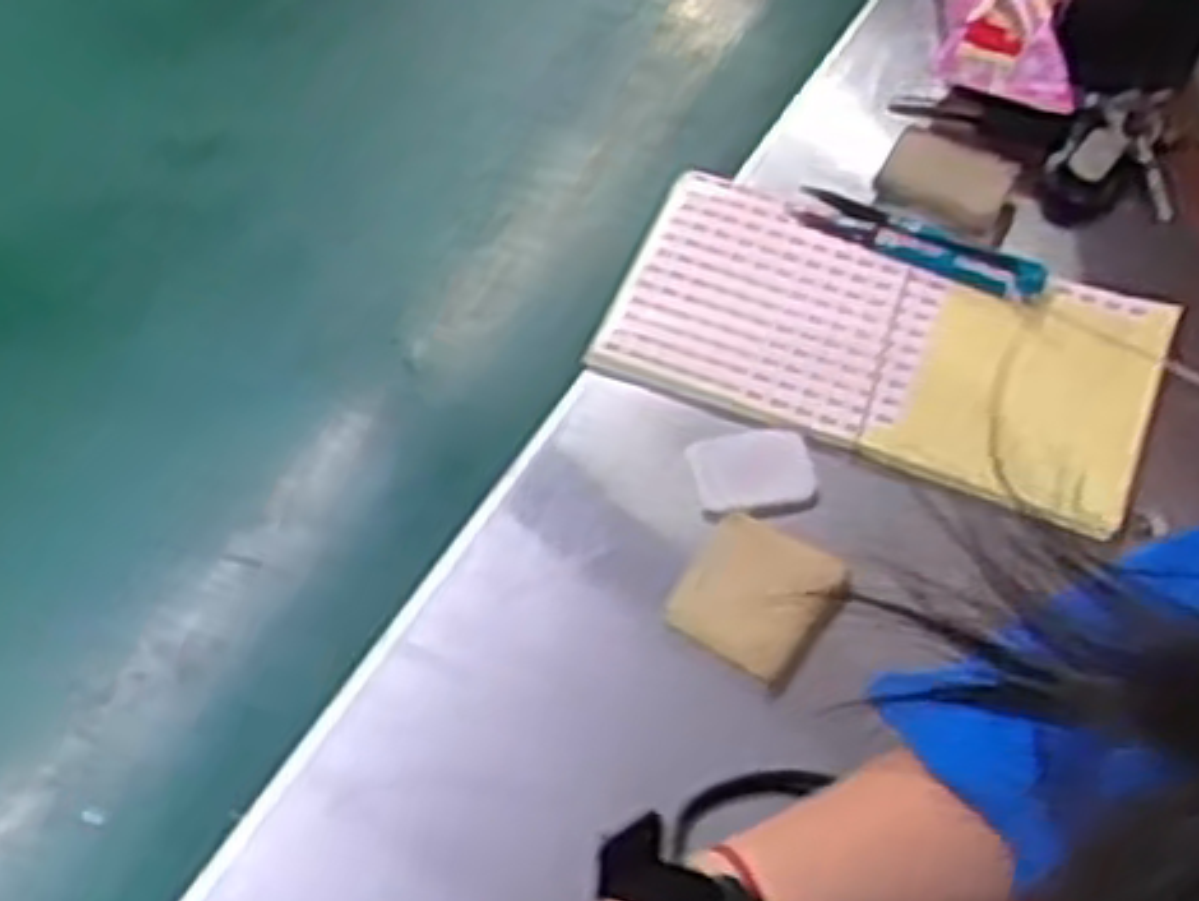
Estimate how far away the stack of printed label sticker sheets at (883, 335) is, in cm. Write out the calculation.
Endpoints: (622, 282), (1148, 429)
Real span ~ 22.1 cm
Span in pixels = sqrt((1148 - 622)**2 + (429 - 282)**2) = 546 px
Focal length ~ 1620 px
Distance = focal length * real span / span in pixels = 1620 * 22.1 / 546 = 65.6 cm
